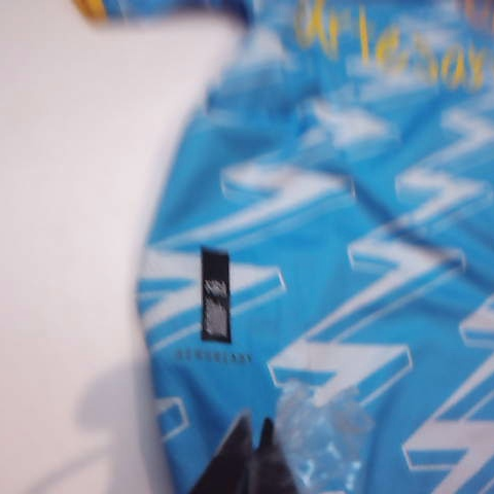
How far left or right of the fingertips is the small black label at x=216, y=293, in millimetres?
That's 37 mm to the left.
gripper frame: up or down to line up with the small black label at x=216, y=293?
Shift down.
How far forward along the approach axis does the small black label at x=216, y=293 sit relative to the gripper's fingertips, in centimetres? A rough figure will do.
Approximately 14 cm.
